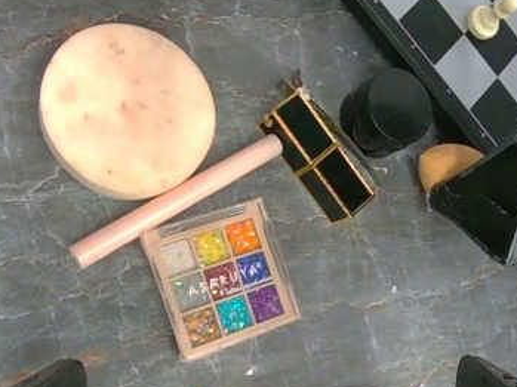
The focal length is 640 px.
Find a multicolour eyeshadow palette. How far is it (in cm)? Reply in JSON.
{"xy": [212, 252], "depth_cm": 34.4}
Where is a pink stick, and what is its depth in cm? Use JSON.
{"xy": [89, 251], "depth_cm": 31.2}
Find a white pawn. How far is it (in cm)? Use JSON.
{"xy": [486, 15], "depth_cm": 39.9}
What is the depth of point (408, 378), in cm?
39.2
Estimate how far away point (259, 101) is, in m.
0.368
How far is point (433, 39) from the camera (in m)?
0.397
